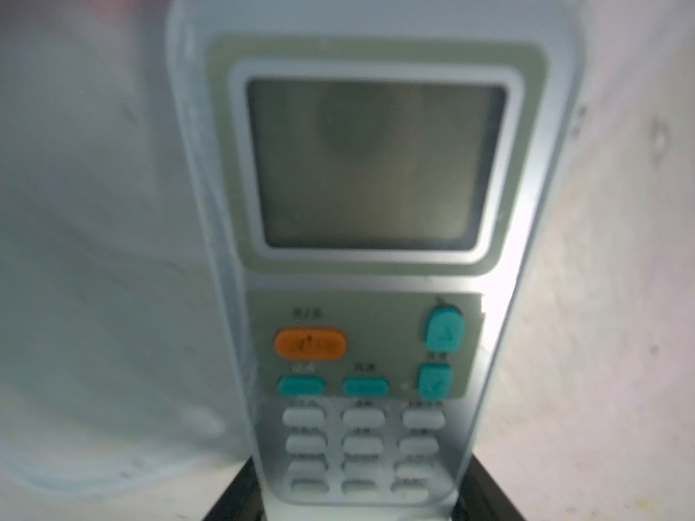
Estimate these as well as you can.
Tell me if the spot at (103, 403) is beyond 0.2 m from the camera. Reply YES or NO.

NO

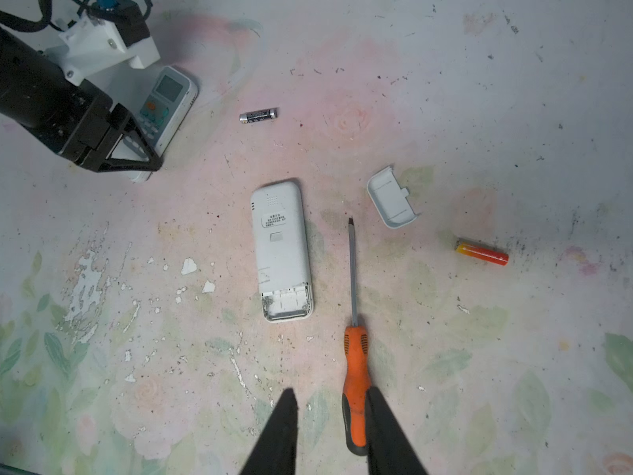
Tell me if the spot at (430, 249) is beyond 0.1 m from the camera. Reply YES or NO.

YES

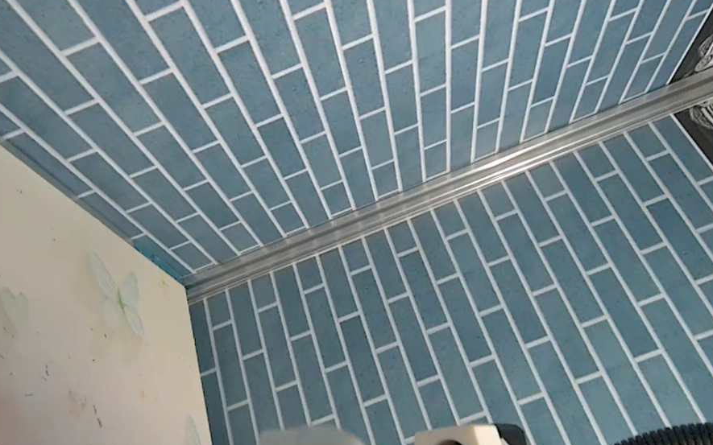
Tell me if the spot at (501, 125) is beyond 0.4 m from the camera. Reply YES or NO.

YES

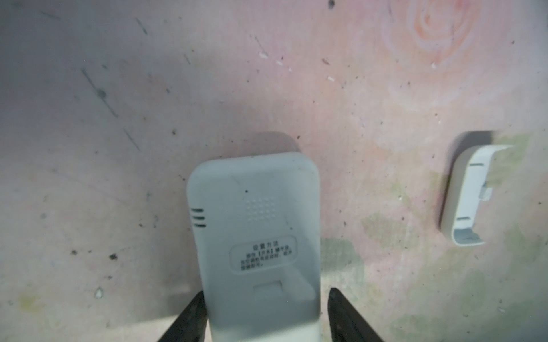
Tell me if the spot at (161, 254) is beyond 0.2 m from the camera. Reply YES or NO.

NO

